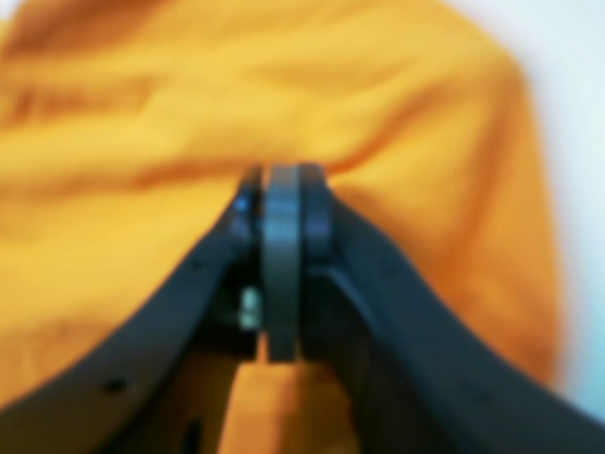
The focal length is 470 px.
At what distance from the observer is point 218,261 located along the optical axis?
0.279ft

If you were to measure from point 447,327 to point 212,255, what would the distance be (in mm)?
43

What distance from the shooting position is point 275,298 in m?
0.092

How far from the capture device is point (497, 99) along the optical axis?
0.398ft

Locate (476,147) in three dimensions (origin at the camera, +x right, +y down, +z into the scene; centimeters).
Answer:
(4.4, -2.0, 11.8)

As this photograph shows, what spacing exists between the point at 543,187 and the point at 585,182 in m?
0.011

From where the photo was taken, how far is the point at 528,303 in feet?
0.385

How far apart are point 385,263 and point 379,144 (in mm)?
50

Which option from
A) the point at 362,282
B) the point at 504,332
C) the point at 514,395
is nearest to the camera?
the point at 514,395

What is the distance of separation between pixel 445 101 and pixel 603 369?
0.078 meters

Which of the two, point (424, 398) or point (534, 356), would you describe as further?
point (534, 356)

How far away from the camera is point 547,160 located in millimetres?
122

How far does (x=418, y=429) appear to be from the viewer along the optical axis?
61 mm

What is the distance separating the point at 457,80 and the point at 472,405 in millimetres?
91

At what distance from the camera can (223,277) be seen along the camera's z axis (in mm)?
84

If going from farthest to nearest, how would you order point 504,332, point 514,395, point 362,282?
1. point 504,332
2. point 362,282
3. point 514,395

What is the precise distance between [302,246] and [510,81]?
0.251 ft

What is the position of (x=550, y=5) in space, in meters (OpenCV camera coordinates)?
(0.066, -0.059, 0.126)

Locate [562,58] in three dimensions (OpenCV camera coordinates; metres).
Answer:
(0.069, -0.045, 0.124)

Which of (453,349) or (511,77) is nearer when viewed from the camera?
(453,349)

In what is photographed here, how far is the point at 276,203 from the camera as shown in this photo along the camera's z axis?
0.304 feet

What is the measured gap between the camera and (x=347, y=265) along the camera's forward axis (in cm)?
8.5

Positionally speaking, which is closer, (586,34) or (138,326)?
(138,326)
